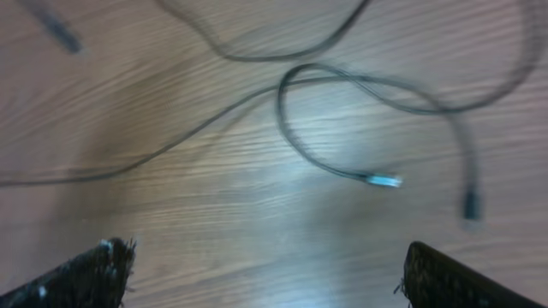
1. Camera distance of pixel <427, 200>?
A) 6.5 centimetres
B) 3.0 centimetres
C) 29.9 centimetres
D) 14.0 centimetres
C) 29.9 centimetres
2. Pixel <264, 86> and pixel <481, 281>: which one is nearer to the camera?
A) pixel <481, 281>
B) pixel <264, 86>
A) pixel <481, 281>
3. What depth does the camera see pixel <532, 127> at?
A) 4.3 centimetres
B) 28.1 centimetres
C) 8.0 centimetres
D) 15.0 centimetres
B) 28.1 centimetres
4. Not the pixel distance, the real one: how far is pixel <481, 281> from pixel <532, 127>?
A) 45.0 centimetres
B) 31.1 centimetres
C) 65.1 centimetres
B) 31.1 centimetres
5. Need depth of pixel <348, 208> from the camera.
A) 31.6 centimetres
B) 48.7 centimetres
A) 31.6 centimetres
